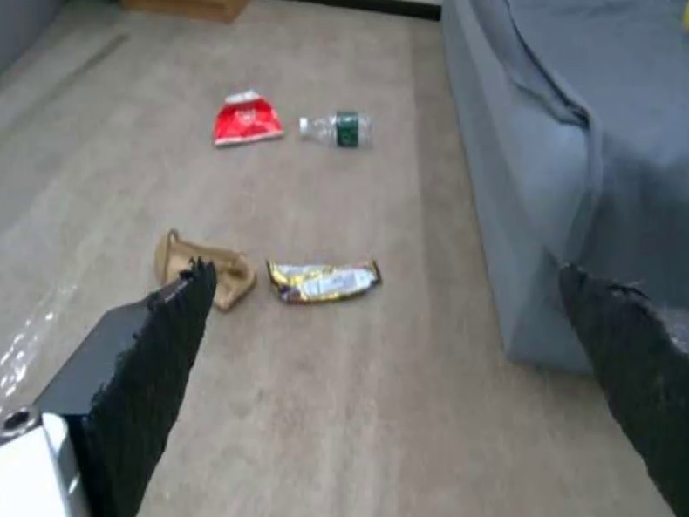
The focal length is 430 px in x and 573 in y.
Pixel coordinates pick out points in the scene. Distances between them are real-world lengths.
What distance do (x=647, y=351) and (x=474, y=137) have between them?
3.020 feet

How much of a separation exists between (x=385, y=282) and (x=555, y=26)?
1.464 ft

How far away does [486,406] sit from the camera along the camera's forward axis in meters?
0.62

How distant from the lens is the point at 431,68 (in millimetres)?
1476

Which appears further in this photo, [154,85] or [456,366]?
[154,85]

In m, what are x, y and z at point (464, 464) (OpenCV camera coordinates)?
(0.164, 0.210, 0.565)

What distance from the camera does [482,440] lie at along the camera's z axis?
0.59 m

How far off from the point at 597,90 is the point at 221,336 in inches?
23.60

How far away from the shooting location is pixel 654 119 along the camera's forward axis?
19.75 inches

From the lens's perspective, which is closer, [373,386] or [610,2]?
[373,386]

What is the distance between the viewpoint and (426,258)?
832 mm

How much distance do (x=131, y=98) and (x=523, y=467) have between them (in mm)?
1146

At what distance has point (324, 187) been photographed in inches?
37.95

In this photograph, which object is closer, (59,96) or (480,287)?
(480,287)

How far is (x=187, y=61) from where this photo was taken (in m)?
1.35

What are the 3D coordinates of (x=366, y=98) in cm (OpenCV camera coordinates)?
(6.8, -36.0, 128.1)

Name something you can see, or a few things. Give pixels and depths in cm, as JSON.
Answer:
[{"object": "red-and-white packet", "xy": [247, 120], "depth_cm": 105.4}, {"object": "green label", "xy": [348, 129], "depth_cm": 105.2}, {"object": "shiny wrapper", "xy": [323, 281], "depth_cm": 74.6}]

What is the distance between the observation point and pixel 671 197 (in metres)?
0.45
